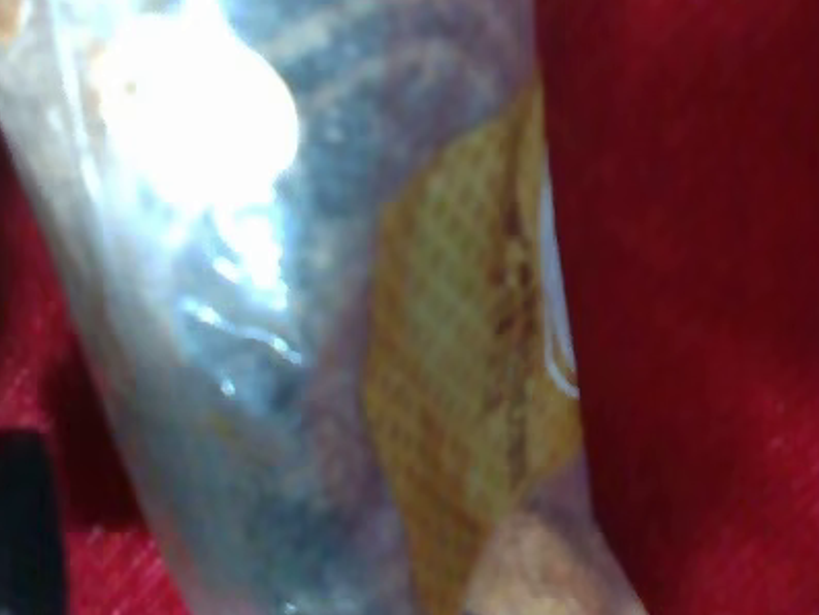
For alignment with the snack packet at (316, 190), is a rightward move of the end effector required?
=> No
Please tell me how far I should go up or down in the end effector's frame to center on the snack packet at (316, 190). Reply in plain English.
=> Aligning the fingers with the snack packet at (316, 190), as seen in the wrist camera, takes a vertical move of 1.8 inches up.
Checking: how far is the snack packet at (316, 190) from my camera right now? Reply in plain English.
=> The distance from the camera to the snack packet at (316, 190) comes out to 3.0 inches.
